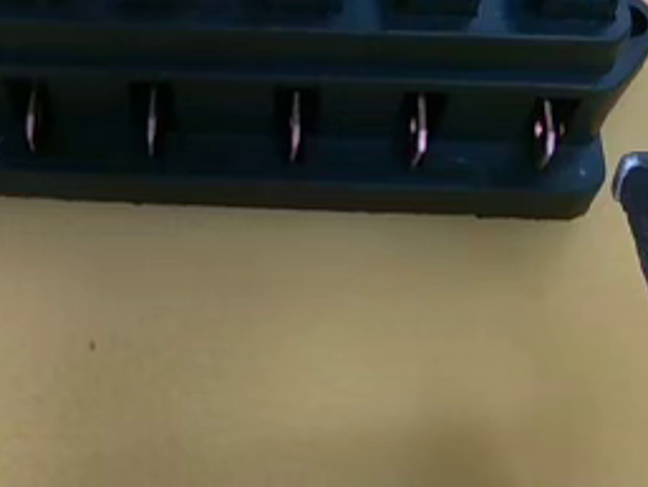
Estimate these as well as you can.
Q1. Report the depth value at the point at (306,71).
A1. 118mm

Q2. distance from camera to the point at (248,6)?
A2. 113mm

Q3. How far is the point at (346,420) from where the picture was taken?
A3. 125mm

Q4. In this photo, does the point at (89,293) lie less than 58mm from the point the shot was taken from? Write 1 for yes and 0 for no.
A4. 0

Q5. Calculate the distance from the point at (306,71) to the point at (248,6).
A5. 11mm

